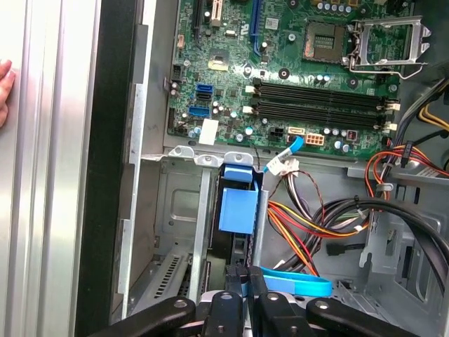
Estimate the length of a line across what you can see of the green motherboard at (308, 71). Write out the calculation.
Real span ≈ 24.3 cm
Endpoints: (174, 58), (398, 81)
Span in pixels = √((398 - 174)² + (81 - 58)²) = 225 px
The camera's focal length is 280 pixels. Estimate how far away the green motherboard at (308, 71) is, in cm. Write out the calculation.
Depth = focal length × real span / span in pixels = 280 × 24.3 / 225 = 30.2 cm
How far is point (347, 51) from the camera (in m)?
0.29
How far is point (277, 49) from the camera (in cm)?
29.6
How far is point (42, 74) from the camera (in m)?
0.32
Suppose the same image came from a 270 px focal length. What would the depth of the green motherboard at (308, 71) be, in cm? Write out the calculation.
Depth = focal length × real span / span in pixels = 270 × 24.3 / 225 = 29.2 cm
